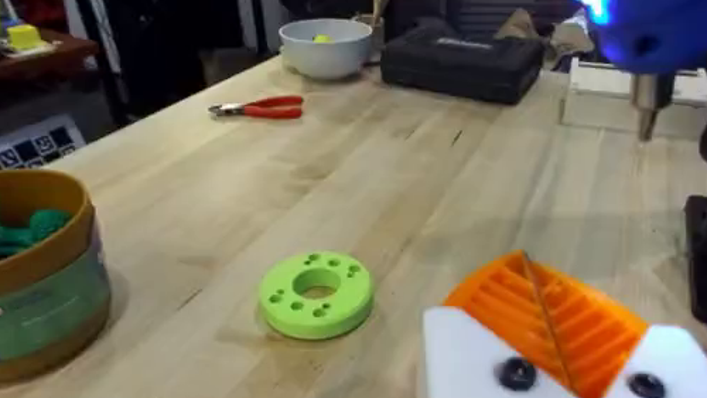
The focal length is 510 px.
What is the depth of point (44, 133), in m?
1.464
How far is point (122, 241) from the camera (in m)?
0.485
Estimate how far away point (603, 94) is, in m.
0.694
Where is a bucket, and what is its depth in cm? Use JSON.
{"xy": [19, 295], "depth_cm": 31.4}
